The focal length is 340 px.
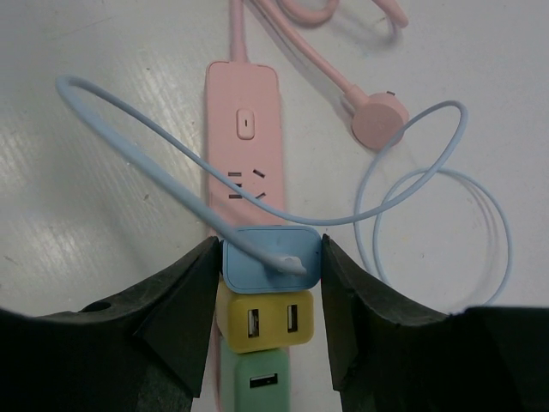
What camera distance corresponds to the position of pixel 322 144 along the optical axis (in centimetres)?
24.1

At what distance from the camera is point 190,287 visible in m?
0.099

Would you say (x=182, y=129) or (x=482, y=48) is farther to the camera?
(x=482, y=48)

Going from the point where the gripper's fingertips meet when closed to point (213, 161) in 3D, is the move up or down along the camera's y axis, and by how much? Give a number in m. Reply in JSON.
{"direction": "up", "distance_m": 0.042}

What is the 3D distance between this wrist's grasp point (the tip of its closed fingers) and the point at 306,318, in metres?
0.037

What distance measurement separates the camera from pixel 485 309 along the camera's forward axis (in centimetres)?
3.5

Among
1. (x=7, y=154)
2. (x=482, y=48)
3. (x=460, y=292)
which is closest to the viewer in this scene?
(x=7, y=154)

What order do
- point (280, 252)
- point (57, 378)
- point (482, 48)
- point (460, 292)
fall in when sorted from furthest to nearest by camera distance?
point (482, 48) → point (460, 292) → point (280, 252) → point (57, 378)

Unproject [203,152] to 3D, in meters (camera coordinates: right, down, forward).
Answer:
(-0.050, -0.033, 0.215)

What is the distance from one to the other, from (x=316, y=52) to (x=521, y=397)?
0.764 ft

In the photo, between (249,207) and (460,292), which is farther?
(460,292)

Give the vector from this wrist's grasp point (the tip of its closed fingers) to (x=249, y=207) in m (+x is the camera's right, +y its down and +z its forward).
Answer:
(-0.013, -0.017, 0.045)

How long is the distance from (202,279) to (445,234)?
221 mm

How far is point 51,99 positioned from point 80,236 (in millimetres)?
80

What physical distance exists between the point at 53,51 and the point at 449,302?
0.321 m

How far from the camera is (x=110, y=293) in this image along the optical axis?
0.194 m

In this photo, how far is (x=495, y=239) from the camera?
0.283 m

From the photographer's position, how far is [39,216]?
186 millimetres

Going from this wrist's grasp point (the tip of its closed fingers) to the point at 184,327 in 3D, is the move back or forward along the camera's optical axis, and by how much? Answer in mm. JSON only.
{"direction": "back", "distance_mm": 56}

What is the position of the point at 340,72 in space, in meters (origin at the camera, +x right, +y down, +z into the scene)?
(0.044, -0.097, 0.249)

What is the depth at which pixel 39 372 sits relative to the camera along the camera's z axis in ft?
0.139

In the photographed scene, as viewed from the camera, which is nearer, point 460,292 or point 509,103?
point 460,292

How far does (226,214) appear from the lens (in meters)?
0.190

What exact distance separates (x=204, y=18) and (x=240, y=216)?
136mm

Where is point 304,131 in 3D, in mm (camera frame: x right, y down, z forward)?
(16, -51, 237)

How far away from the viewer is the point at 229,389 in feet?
0.488

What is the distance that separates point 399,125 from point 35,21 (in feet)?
0.749
